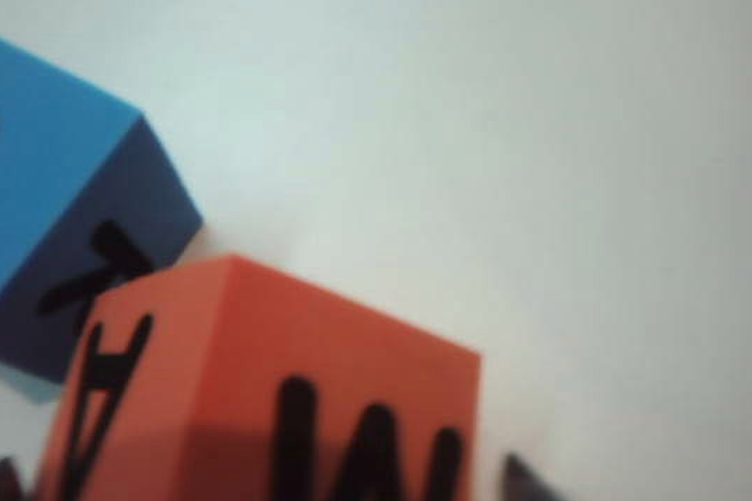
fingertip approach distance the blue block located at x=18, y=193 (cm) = 3.2
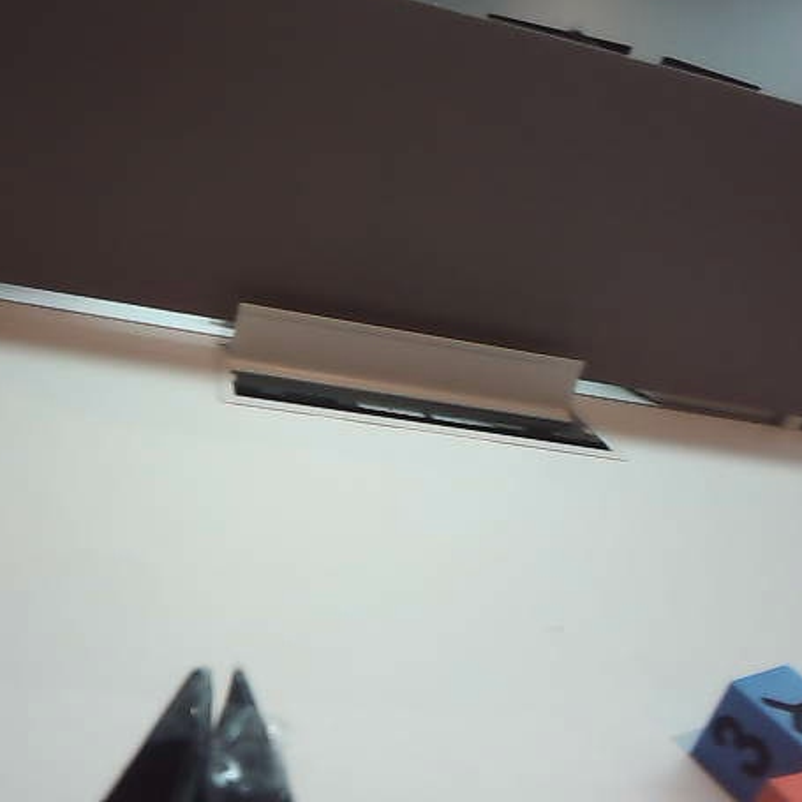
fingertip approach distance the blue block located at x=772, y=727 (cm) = 19.5
